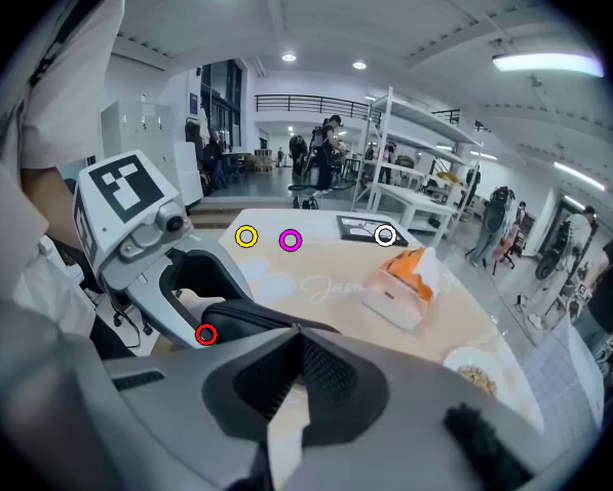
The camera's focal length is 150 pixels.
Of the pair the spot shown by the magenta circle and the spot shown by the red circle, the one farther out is the spot shown by the magenta circle.
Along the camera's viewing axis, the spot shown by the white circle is 17.2 inches out.
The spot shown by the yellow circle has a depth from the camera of 15.1 inches.
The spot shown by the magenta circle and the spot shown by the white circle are 11.2 inches apart.
